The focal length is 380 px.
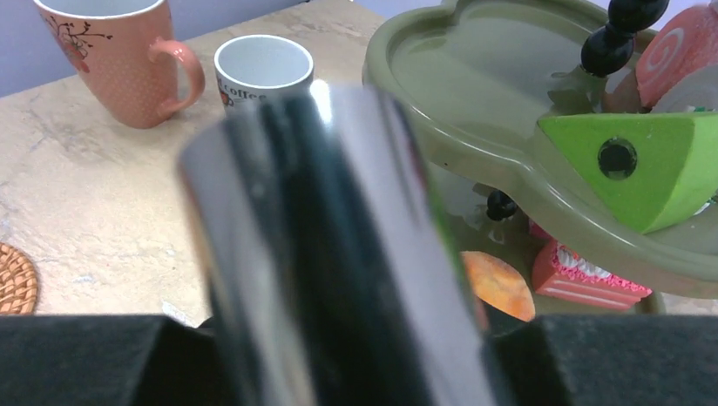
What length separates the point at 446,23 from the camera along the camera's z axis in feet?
0.775

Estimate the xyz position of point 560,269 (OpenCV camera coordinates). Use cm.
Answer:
(13.9, 4.6, 25.6)

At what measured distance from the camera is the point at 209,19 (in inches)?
19.33

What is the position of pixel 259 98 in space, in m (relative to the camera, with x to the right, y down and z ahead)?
(-0.067, -0.070, 0.256)

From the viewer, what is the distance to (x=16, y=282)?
232 millimetres

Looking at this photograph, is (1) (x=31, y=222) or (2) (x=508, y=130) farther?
(1) (x=31, y=222)

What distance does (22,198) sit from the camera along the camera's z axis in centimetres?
27.5

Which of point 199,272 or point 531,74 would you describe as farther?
point 199,272

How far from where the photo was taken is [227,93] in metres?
0.263

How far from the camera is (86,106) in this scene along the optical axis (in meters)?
0.344

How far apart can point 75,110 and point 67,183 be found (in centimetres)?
8.9

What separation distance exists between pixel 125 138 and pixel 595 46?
349 mm

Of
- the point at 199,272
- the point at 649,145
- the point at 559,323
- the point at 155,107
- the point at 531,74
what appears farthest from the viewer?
the point at 155,107

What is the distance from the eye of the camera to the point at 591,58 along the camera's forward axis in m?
0.195

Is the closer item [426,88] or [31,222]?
[426,88]

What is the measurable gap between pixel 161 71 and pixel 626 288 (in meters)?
0.379

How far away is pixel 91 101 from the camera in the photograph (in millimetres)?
350

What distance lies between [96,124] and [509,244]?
14.32 inches

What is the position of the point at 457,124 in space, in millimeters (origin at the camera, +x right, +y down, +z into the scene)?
(47, -37, 179)

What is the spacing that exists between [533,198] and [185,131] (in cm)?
30.0

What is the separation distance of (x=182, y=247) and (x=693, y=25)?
31.9cm

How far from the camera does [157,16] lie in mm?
274

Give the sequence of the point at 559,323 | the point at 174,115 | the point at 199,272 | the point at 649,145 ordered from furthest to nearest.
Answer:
the point at 174,115 > the point at 199,272 > the point at 649,145 > the point at 559,323
